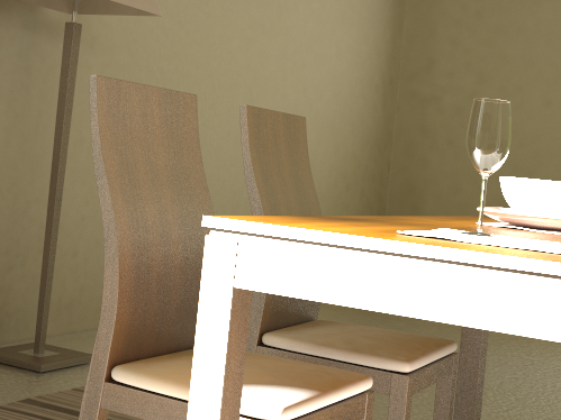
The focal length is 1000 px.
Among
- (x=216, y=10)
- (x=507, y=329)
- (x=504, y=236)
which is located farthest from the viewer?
(x=216, y=10)

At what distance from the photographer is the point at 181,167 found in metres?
2.15

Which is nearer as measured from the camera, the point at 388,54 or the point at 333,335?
the point at 333,335

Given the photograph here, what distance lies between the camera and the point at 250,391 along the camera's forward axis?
1784 mm

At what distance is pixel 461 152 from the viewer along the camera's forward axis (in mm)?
7603

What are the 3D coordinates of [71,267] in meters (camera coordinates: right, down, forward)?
(-0.96, 0.26, 4.64)

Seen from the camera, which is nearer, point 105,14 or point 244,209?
point 105,14

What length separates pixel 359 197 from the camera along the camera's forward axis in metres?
7.41

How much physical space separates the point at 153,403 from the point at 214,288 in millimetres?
412

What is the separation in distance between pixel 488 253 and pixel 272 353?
1157 millimetres

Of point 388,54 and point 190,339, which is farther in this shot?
point 388,54

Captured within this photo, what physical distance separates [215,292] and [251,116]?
0.99 metres

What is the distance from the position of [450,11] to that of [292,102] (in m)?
2.00

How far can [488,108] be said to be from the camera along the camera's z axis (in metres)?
1.66

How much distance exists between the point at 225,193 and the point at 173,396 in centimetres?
392

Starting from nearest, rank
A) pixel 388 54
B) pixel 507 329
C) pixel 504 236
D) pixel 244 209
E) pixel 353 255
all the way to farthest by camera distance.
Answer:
pixel 507 329, pixel 353 255, pixel 504 236, pixel 244 209, pixel 388 54

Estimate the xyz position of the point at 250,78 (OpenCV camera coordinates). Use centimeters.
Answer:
(-18, -78, 584)

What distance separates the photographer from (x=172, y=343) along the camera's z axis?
6.86 feet

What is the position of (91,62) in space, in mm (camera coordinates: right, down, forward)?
(-871, -682, 4588)

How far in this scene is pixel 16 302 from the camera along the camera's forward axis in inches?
171

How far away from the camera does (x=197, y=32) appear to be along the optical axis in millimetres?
5310

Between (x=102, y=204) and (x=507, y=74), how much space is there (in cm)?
597

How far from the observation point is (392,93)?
7.77 m
